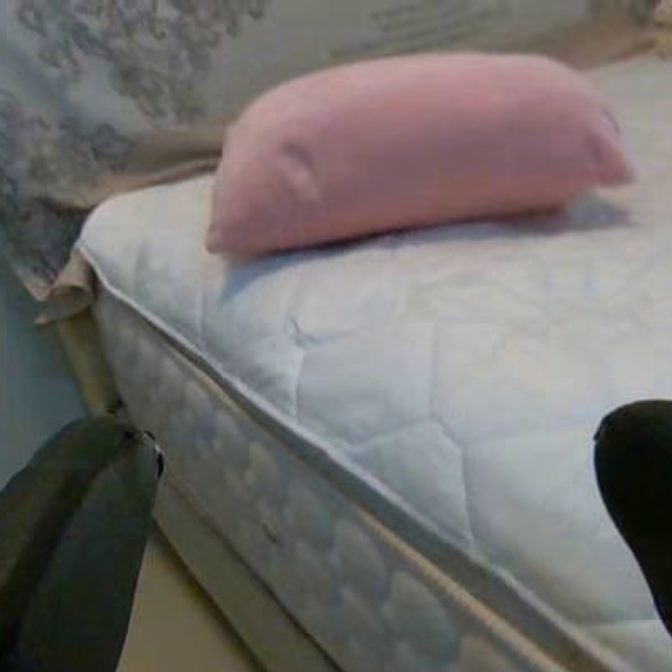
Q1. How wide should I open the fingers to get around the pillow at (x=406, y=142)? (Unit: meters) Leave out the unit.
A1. 0.157

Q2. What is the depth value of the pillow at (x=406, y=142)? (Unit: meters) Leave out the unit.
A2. 0.597

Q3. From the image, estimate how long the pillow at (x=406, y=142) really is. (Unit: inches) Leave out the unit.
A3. 13.9

